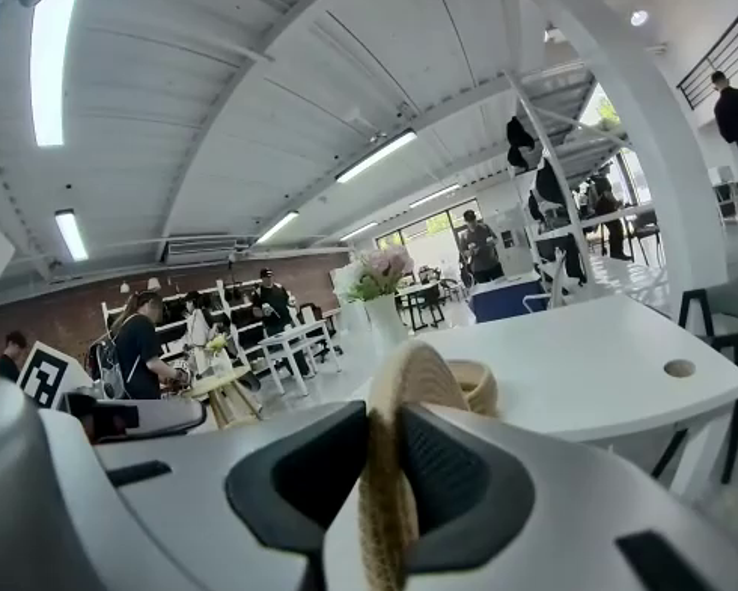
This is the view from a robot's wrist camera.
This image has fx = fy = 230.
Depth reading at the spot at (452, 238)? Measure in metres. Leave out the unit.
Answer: 4.45
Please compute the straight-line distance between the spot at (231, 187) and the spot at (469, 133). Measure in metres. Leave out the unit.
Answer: 3.61
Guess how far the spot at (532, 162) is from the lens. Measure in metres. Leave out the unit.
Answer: 1.39
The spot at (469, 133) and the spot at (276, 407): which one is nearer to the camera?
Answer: spot at (276, 407)
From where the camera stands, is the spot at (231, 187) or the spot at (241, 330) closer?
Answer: spot at (231, 187)
